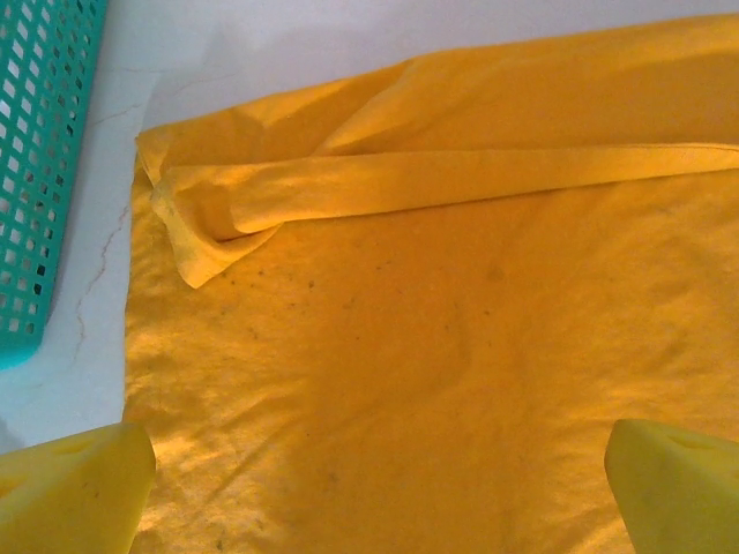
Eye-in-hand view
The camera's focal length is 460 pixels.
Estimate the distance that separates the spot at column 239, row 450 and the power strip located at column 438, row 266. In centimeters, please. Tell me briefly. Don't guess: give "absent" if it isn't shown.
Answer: absent
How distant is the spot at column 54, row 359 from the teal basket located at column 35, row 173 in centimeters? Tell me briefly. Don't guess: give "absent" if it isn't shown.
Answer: Around 10.2 centimetres.
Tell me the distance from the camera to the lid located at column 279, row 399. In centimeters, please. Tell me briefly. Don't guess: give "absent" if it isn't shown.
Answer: absent
